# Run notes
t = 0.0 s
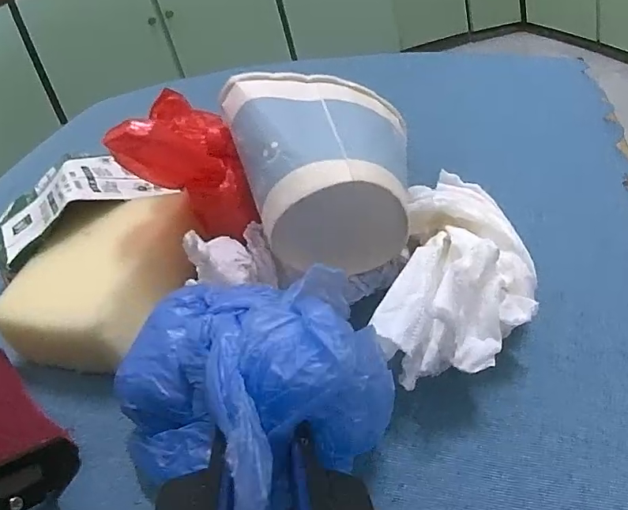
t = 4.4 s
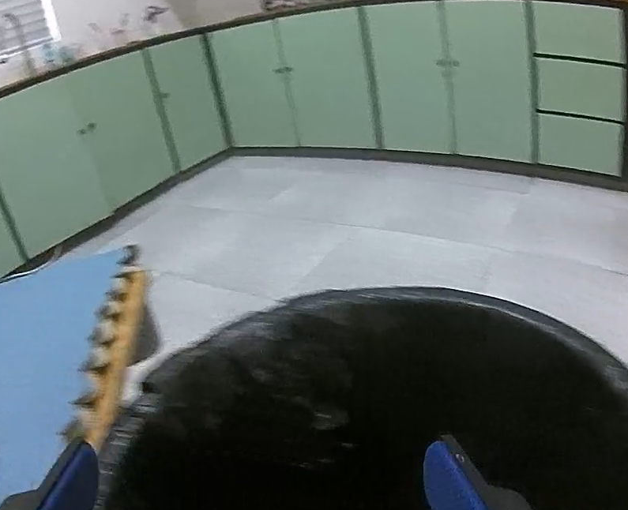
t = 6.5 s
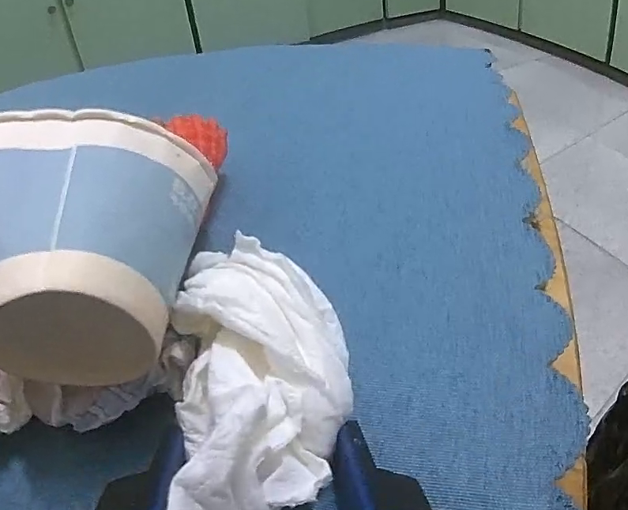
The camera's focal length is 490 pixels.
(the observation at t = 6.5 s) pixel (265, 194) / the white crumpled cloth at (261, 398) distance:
132 mm
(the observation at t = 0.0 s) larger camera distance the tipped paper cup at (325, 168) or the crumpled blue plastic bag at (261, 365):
the tipped paper cup
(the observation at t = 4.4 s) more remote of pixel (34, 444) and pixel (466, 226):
pixel (466, 226)
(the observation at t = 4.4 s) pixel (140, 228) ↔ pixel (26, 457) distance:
1851 mm
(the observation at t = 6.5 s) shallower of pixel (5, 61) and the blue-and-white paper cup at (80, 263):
the blue-and-white paper cup at (80, 263)
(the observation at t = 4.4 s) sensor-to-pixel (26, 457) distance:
267 mm
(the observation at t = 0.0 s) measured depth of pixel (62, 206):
216 mm
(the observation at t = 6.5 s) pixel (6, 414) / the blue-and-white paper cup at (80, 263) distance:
58 mm
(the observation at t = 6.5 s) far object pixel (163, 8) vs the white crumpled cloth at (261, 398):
pixel (163, 8)
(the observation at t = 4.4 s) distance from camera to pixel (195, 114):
2485 mm
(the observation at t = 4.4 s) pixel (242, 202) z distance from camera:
2065 mm
